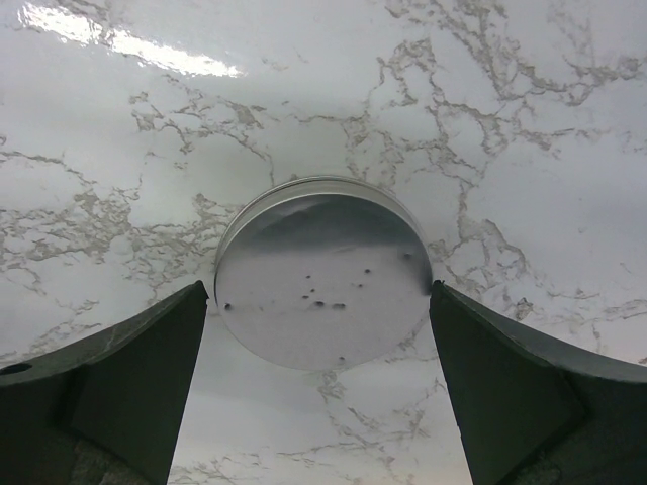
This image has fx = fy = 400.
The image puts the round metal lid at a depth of 6 inches.
